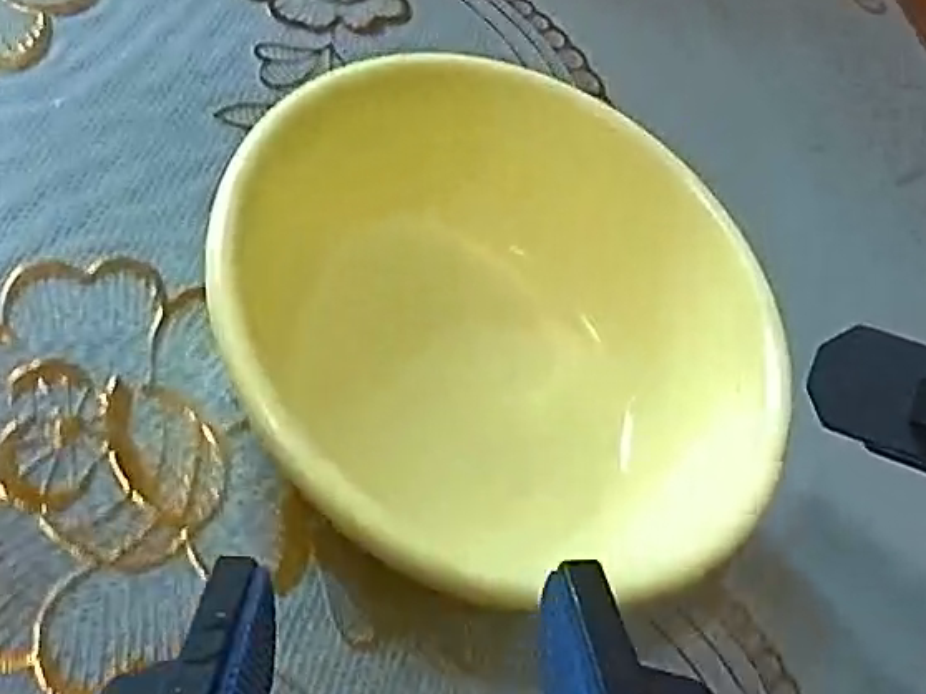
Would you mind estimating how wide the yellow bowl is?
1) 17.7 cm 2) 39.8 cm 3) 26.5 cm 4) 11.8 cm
4
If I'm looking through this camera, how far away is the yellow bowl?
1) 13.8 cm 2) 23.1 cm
2
